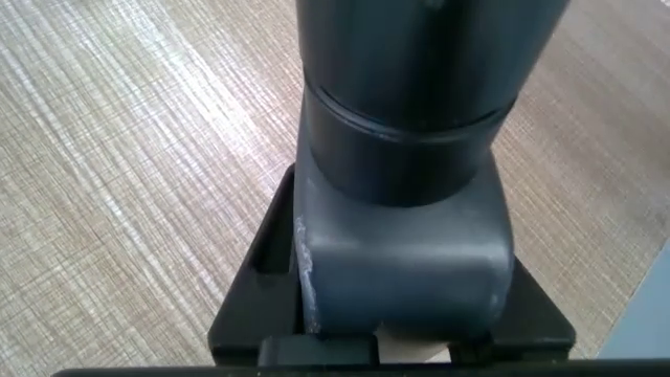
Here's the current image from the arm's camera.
Under 50 millimetres from the camera, the dark container at (408, 251)? Yes or no?
Answer:
No.
Estimate depth: the point at (80, 168). In millimetres, please.
Answer:
150
Camera-to-point at (566, 27) range? In millimetres, please.
Answer:
272
